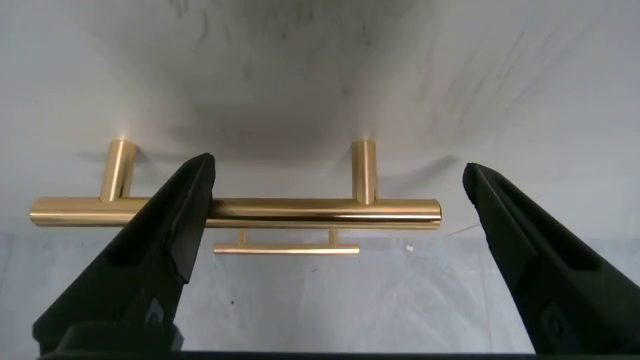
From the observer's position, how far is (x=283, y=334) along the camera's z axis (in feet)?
1.597

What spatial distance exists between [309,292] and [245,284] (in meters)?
0.100

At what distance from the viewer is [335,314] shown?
0.491 m

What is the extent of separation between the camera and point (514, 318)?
48.4 cm

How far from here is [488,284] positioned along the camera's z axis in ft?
1.633

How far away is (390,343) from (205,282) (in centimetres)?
29.5

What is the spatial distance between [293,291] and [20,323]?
411 millimetres

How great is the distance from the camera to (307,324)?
1.604ft

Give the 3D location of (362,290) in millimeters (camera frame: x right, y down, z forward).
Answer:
(68, 170, 499)

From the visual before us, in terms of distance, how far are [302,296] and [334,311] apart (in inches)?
2.09

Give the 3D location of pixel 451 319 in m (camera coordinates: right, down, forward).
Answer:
(0.199, 0.209, 0.485)

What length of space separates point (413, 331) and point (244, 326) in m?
0.252

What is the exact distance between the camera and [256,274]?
1.672ft

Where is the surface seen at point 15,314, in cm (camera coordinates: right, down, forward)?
(-45.5, 20.4, 49.1)

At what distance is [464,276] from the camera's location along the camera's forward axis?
1.645 ft

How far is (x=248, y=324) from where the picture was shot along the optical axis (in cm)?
49.1

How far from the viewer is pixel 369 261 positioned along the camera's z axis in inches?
20.04

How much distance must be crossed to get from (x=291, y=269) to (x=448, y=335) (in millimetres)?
252
